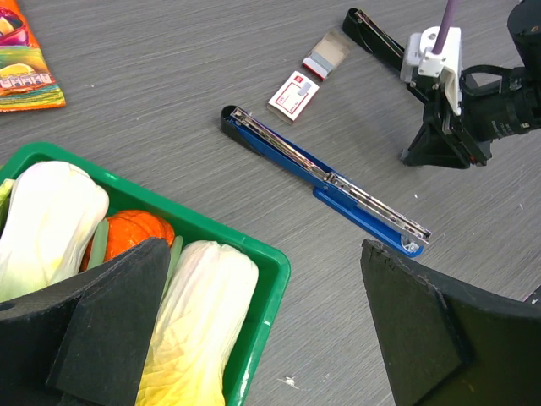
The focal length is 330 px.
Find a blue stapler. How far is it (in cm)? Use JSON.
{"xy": [397, 232], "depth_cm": 39.2}
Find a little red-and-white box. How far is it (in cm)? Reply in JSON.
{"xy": [290, 101], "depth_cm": 41.4}
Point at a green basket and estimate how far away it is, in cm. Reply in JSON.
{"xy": [127, 194], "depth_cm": 27.6}
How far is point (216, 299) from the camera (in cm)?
25.5
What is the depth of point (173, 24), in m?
0.41
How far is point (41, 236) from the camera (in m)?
0.20
